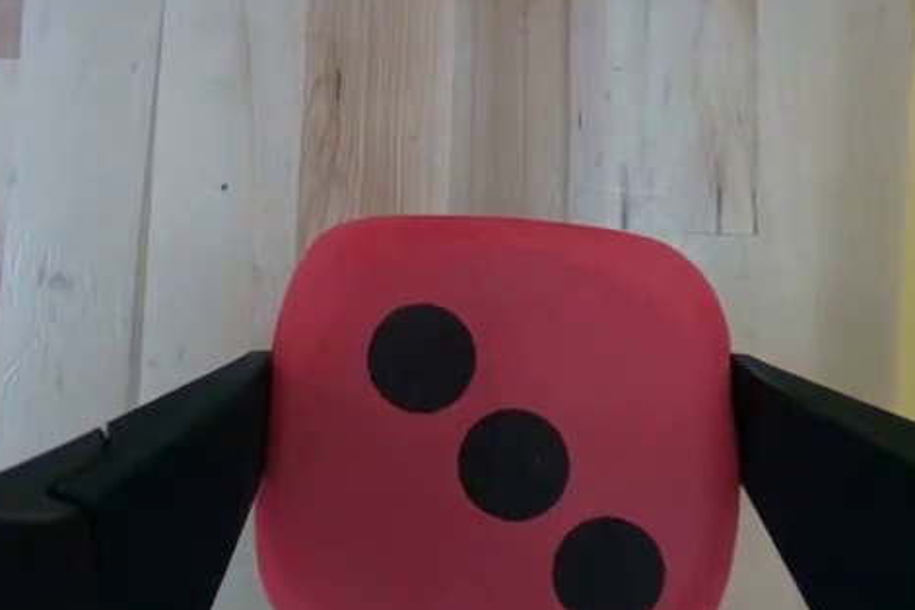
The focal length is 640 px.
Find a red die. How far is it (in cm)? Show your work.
Location: (502, 478)
Edge pixels: (272, 417), (731, 417)
Size in pixels = 731 - 272 = 459 px
Physical size ~ 7.3 cm
Depth = focal length * physical size / size in pixels = 640 * 7.3 / 459 = 10.2 cm
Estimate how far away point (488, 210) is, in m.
0.169
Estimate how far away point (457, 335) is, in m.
0.102
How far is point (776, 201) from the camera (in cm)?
16.6
